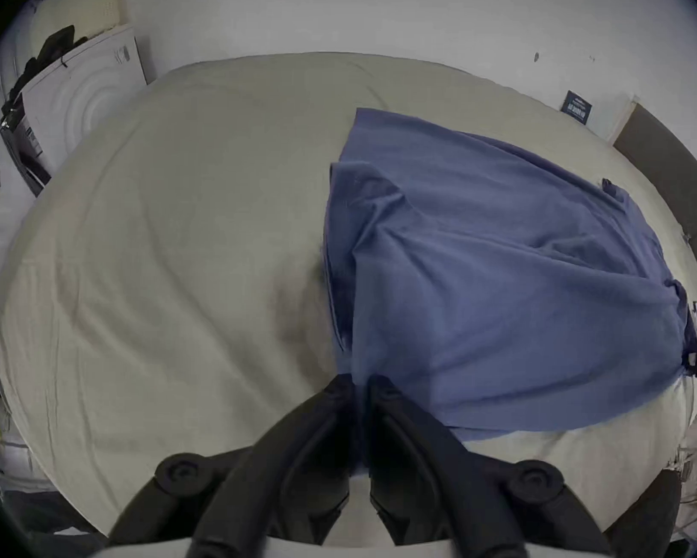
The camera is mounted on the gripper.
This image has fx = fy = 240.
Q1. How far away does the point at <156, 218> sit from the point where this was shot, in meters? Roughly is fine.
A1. Estimated at 0.18 m.

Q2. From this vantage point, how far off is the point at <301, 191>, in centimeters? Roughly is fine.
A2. Close to 19 cm.

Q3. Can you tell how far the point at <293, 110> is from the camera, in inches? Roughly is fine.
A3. About 10 in from the camera.

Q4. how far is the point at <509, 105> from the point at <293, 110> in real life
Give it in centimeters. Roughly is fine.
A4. Estimated: 53 cm.

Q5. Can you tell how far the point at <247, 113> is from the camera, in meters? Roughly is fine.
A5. 0.27 m or so.

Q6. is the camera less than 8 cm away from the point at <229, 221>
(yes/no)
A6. no

